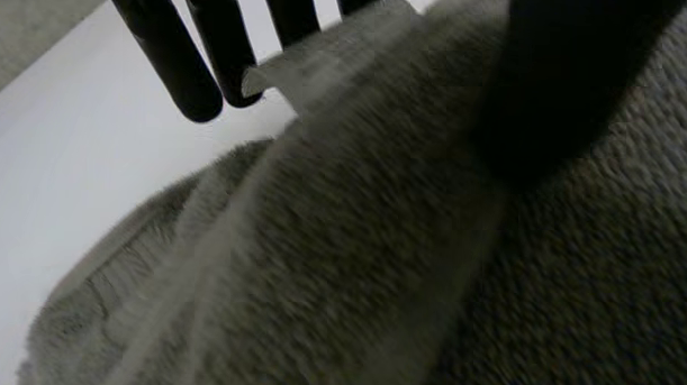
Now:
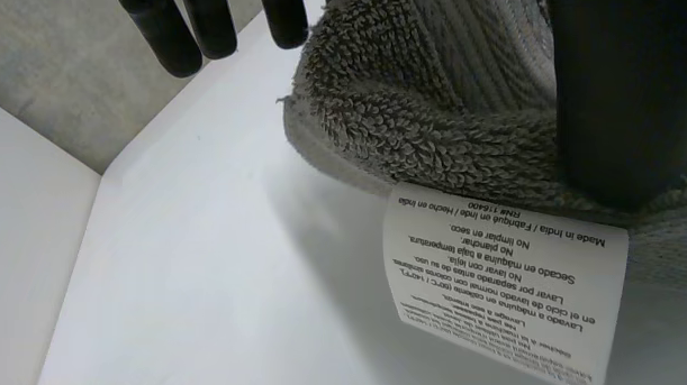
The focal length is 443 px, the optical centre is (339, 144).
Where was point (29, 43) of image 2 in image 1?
out of view
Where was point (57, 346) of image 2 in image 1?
out of view
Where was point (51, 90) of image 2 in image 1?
out of view
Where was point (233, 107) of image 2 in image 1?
[40, 158]
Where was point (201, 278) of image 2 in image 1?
out of view
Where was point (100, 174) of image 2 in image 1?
out of view
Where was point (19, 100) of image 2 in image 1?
out of view
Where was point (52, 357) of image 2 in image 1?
out of view
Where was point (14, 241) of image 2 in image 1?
out of view
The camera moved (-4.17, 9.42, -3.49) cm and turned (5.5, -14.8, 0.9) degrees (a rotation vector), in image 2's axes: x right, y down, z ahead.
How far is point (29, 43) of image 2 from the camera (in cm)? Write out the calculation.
Match in image 1: out of view, so can't triangulate
Depth ≈ 58.3 cm
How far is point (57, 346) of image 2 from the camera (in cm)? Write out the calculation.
Match in image 1: out of view, so can't triangulate
Depth ≈ 33.7 cm
